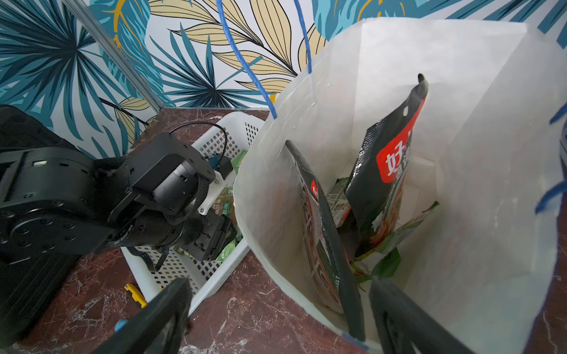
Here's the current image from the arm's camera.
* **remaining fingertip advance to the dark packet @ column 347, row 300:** 1 inch
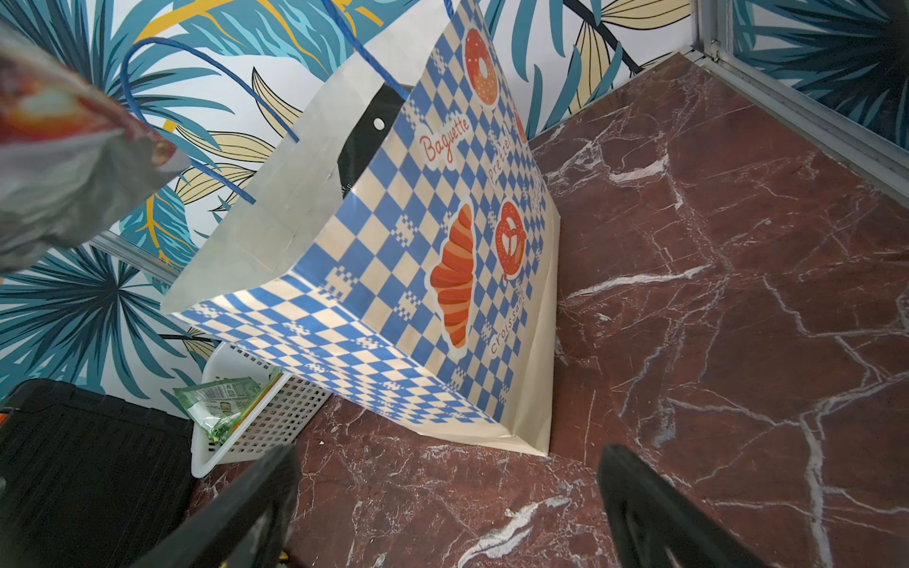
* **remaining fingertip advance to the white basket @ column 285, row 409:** 10 inches
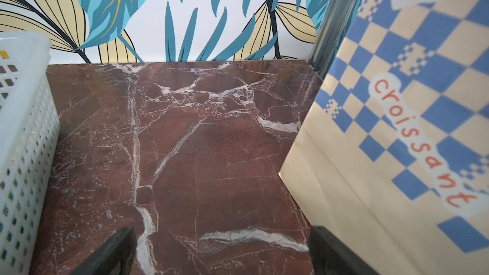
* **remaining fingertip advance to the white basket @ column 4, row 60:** 6 inches
